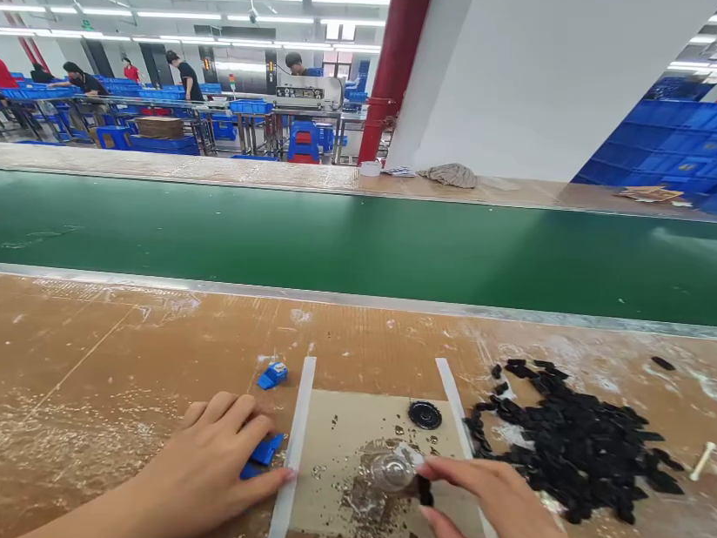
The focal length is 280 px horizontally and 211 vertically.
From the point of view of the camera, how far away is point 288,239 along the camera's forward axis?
4.216ft

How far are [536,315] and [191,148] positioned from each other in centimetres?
398.5

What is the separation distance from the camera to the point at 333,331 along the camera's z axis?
1.362 ft

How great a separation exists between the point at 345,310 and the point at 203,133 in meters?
4.183

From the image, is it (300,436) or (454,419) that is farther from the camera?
(454,419)

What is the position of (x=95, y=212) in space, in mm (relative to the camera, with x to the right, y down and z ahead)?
(-735, -208, 666)

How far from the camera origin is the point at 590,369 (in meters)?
0.450

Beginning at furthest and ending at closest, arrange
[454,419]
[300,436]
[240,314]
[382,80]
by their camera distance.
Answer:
[382,80]
[240,314]
[454,419]
[300,436]

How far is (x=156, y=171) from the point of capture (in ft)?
3.121

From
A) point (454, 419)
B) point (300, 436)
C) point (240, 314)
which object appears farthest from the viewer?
point (240, 314)

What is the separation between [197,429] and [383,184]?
3.557ft

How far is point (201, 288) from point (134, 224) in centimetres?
48.9

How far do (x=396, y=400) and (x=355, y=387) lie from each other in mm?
50

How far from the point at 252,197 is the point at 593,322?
1.031 metres

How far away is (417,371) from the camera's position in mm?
383

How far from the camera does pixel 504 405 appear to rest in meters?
0.363

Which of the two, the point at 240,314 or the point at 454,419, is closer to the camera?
the point at 454,419

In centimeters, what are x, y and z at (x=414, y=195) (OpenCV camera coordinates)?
(19.2, -35.2, 104.5)

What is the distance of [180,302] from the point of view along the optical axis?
0.415m

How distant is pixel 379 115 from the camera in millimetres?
1648

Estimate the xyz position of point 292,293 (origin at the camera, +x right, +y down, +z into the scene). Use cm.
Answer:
(-11.9, 5.7, 47.9)

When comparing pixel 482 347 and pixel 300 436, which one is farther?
pixel 482 347

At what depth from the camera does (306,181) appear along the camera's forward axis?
99.6 cm
